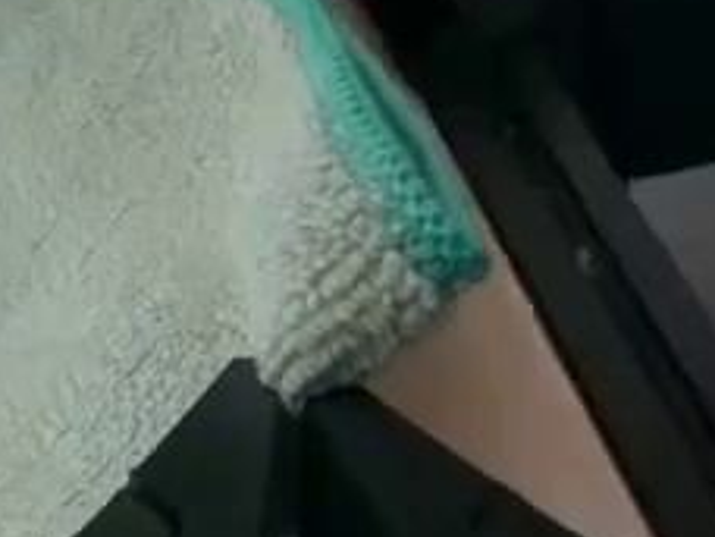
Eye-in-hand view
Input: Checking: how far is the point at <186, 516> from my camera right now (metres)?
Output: 0.069 metres
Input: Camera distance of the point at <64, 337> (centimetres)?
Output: 17.3 centimetres
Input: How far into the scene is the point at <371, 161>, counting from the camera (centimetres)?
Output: 11.0 centimetres
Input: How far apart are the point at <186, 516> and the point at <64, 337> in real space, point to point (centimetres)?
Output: 11.1 centimetres
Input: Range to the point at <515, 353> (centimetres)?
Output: 16.6 centimetres
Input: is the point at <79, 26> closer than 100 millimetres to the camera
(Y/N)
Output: N
